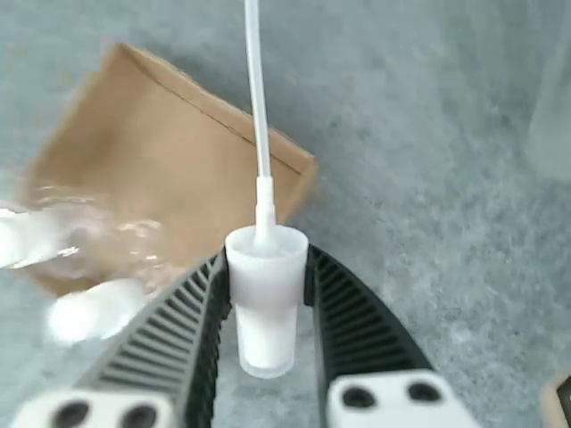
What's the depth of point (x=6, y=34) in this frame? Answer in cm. approx. 37.1 centimeters
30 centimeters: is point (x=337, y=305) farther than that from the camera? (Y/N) N
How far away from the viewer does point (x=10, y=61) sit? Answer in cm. approx. 36.5 centimeters
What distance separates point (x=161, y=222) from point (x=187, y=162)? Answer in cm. approx. 5.2 centimeters
